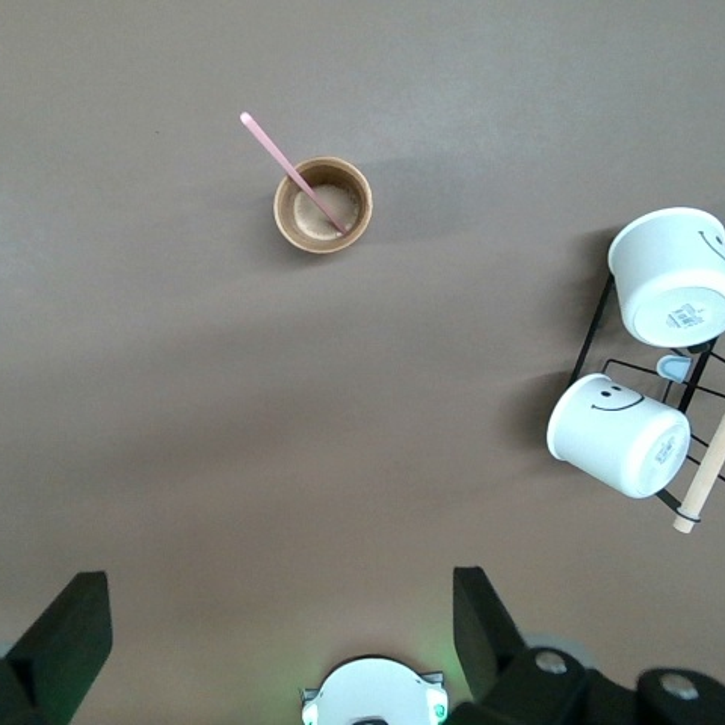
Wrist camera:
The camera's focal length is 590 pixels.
If you sort the white cup at [678, 290] and the brown cup at [327, 169] by x ascending, which is at index 0, the brown cup at [327, 169] or the white cup at [678, 290]?
the brown cup

If the brown cup at [327, 169] were turned to face the white cup at [678, 290], would it be facing to the left or right in the photo?
right

